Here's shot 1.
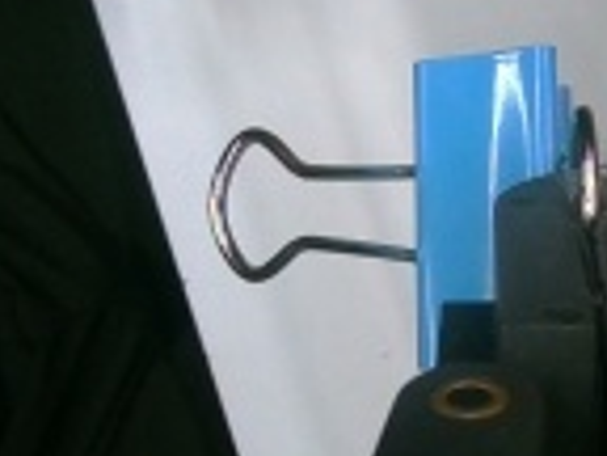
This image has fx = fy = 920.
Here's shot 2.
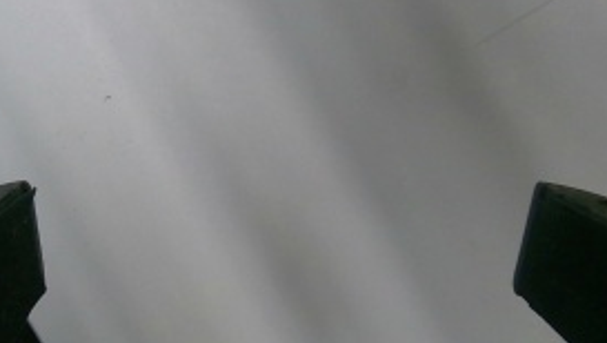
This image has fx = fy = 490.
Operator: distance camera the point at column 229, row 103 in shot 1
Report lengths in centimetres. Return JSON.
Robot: {"result_cm": 45.7}
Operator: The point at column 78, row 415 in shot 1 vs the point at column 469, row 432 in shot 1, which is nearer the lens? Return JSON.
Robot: {"result": "point at column 469, row 432 in shot 1"}
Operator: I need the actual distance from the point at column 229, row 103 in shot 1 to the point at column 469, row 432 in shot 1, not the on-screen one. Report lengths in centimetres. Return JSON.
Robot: {"result_cm": 39.8}
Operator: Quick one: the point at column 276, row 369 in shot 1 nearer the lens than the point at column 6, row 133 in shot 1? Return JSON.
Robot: {"result": true}
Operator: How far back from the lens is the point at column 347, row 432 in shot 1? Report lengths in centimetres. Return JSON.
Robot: {"result_cm": 41.6}
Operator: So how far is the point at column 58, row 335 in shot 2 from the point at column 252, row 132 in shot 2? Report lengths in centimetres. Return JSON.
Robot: {"result_cm": 11.8}
